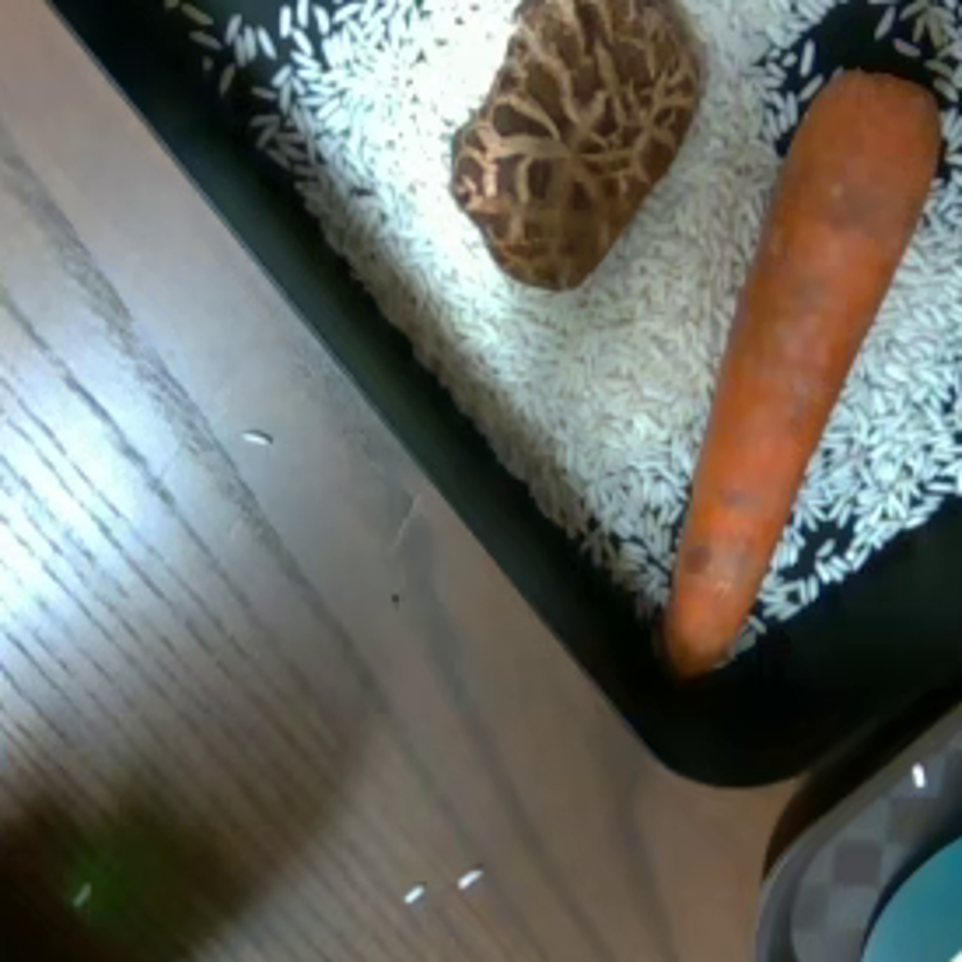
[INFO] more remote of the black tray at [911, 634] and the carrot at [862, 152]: black tray
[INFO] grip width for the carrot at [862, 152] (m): 0.023
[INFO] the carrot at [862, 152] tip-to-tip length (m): 0.132
